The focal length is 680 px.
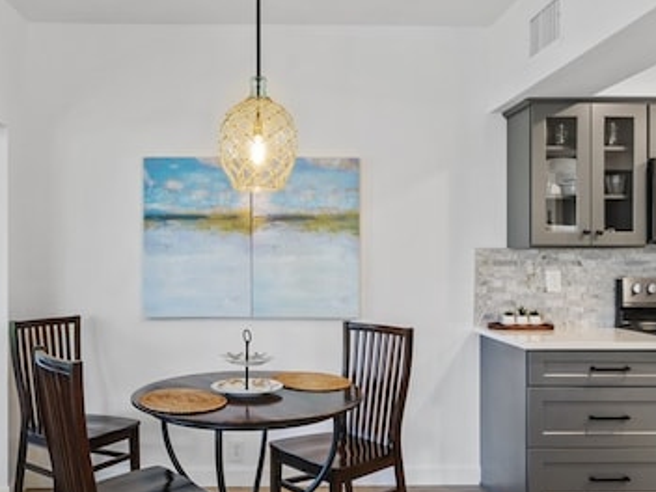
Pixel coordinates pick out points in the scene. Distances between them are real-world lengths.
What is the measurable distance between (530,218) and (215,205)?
171cm

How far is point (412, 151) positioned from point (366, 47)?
66 centimetres

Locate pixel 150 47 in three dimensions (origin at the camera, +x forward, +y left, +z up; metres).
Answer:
(3.82, 1.02, 1.14)

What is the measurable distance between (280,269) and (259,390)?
3.76ft

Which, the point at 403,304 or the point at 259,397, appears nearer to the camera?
the point at 259,397

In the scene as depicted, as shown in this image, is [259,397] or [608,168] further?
[608,168]

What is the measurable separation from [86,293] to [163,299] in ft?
1.45

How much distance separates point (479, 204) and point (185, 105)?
1.79m

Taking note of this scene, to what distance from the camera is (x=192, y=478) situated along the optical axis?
3.83 metres

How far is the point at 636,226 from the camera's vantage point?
382cm

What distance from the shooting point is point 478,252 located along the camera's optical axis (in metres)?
4.05

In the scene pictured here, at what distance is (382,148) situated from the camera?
3.99 meters

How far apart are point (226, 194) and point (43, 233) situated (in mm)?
1065

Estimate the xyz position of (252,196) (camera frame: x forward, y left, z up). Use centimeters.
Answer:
(385, 43, 28)

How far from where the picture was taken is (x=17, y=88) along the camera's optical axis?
3.58 meters

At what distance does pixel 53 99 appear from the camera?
3.76 m

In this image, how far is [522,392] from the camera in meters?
3.47

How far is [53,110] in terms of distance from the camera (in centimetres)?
376

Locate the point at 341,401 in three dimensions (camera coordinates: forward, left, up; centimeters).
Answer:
(279, -5, -62)

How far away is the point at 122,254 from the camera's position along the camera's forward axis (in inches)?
150
